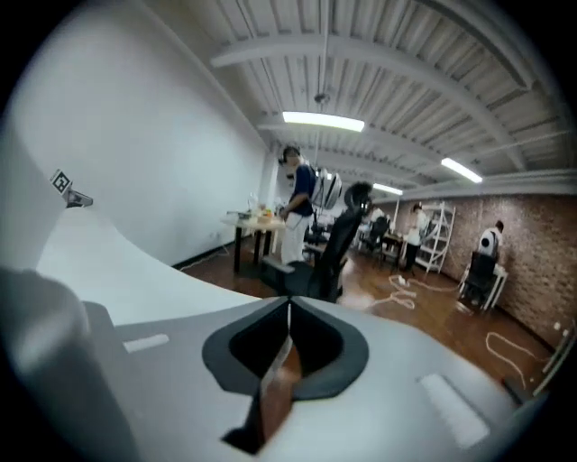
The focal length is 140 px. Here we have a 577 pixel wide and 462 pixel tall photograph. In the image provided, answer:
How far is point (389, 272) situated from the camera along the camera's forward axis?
8.457 ft

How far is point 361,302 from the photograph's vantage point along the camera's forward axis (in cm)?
147.6

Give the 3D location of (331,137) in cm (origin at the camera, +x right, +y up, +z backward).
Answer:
(104.6, 237.1, -297.2)

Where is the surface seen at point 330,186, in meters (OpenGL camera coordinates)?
(0.436, 0.483, -1.396)

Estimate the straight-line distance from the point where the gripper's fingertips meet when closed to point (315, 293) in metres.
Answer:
0.761

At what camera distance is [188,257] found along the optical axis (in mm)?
1677

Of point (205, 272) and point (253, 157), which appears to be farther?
point (253, 157)

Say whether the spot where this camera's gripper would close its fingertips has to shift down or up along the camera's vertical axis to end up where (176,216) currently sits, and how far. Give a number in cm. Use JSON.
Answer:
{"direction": "up", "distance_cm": 23.6}

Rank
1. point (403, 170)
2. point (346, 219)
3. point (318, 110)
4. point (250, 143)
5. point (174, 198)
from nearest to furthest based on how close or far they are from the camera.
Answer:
point (346, 219)
point (174, 198)
point (318, 110)
point (250, 143)
point (403, 170)

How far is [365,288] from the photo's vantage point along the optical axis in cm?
184.0

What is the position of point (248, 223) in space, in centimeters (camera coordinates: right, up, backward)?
(-48.3, 8.9, -153.3)

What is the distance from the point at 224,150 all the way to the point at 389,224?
3899 mm

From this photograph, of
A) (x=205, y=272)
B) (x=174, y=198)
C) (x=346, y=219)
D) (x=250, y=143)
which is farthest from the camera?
(x=250, y=143)

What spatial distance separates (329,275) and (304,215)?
86.4cm

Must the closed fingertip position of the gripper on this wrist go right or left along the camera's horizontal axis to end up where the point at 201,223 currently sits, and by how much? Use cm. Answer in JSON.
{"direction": "left", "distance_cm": 134.0}

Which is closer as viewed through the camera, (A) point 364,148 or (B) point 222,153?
(B) point 222,153

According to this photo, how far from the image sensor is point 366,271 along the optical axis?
2.542 m

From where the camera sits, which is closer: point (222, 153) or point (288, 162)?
point (288, 162)

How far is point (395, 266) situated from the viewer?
2.730m

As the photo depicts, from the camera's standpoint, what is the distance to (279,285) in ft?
2.736

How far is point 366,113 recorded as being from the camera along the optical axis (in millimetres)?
1784

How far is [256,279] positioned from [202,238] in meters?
1.087

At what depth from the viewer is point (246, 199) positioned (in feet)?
10.360

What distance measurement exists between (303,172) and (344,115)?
6.371 feet

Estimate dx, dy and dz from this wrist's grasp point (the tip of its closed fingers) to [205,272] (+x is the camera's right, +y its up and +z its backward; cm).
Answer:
(-113.0, -50.8, -150.0)

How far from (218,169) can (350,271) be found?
2.988 m

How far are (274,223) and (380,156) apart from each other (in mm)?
3754
